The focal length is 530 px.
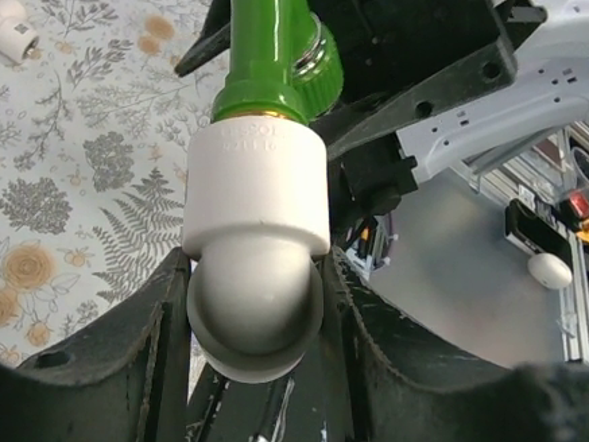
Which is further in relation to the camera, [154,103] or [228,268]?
[154,103]

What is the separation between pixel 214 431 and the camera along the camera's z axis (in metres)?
0.469

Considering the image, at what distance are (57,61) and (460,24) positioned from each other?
0.455 metres

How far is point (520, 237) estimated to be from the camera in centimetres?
88.6

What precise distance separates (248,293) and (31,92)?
0.485 m

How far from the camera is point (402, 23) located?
0.238 metres

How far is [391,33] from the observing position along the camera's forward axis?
0.796 feet

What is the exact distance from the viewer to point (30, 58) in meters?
0.520

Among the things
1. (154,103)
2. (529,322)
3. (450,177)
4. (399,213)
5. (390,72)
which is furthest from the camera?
(450,177)

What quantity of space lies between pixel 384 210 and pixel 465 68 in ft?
1.182

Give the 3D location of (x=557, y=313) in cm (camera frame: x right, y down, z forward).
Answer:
(42.2, 14.8, 87.7)

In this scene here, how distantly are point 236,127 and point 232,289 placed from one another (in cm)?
3.8

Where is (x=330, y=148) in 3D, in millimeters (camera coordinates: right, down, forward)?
(15, -31, 224)

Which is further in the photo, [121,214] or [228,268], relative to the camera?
[121,214]

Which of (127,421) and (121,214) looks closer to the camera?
(127,421)

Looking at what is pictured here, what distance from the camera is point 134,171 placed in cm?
53.6

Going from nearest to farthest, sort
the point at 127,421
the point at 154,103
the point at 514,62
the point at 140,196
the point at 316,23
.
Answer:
the point at 127,421, the point at 316,23, the point at 514,62, the point at 140,196, the point at 154,103

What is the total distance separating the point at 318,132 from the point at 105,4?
0.492 metres

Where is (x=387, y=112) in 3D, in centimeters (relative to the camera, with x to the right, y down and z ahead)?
(4.0, -4.7, 23.0)

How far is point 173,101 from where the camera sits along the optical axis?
60.7cm

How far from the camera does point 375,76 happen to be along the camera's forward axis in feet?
0.850

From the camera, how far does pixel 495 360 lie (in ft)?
2.405

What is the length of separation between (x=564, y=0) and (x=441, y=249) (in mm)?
452
